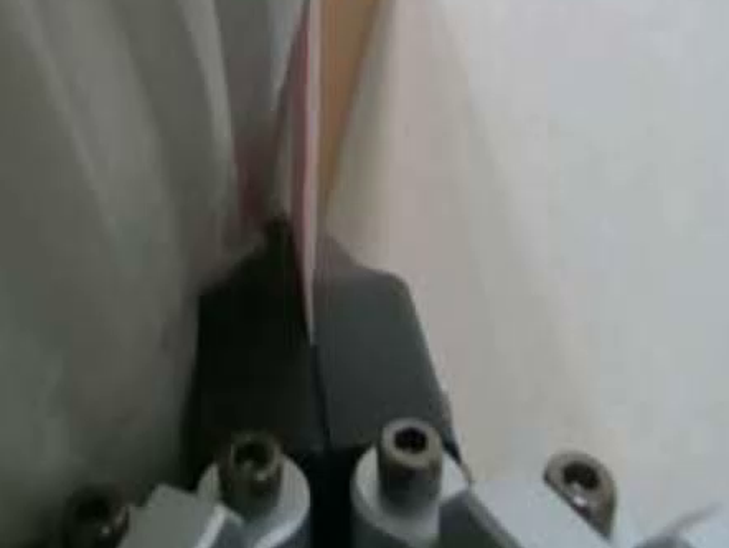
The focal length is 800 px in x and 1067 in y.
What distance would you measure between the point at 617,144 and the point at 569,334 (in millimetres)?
104

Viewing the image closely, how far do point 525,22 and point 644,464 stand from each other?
24.0 cm

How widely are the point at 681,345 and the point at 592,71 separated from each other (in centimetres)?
14.6

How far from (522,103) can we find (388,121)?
9.4 cm

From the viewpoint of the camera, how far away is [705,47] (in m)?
0.517

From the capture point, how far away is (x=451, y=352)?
0.618 metres

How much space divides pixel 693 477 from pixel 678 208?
0.453 feet

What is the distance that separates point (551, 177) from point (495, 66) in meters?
0.067

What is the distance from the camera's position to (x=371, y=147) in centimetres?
59.9

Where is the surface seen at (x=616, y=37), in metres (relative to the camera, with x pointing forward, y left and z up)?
(0.531, -0.157, 0.114)

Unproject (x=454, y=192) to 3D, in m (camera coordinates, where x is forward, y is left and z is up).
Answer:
(0.587, -0.061, 0.045)

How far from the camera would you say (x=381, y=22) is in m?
0.574

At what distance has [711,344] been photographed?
1.829 feet

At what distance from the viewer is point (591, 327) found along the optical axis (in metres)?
0.579

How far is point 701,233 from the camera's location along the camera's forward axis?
542mm

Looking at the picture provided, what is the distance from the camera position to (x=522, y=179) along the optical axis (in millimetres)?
570

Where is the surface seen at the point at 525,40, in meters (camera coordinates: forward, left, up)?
(0.547, -0.104, 0.117)

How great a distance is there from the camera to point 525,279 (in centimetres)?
58.6
